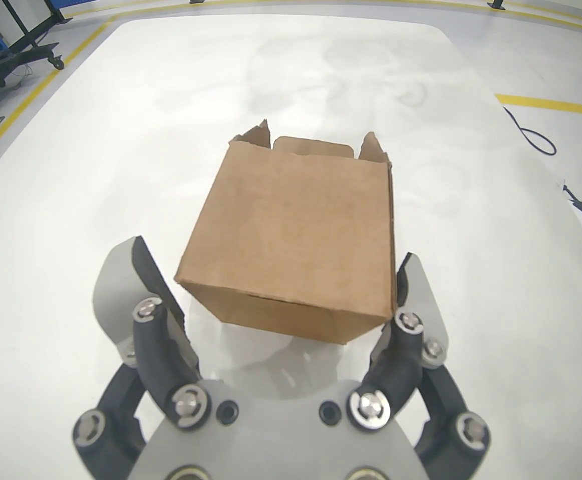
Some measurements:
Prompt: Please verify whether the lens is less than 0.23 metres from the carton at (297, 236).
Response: yes

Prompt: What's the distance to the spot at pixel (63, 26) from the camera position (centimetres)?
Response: roughly 213.0 centimetres

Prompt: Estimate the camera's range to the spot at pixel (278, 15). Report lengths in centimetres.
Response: roughly 42.3 centimetres

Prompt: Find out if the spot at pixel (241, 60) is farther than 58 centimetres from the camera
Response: no

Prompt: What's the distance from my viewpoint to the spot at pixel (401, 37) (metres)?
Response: roughly 0.392 metres

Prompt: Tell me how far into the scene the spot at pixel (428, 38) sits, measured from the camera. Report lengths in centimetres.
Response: roughly 39.9 centimetres

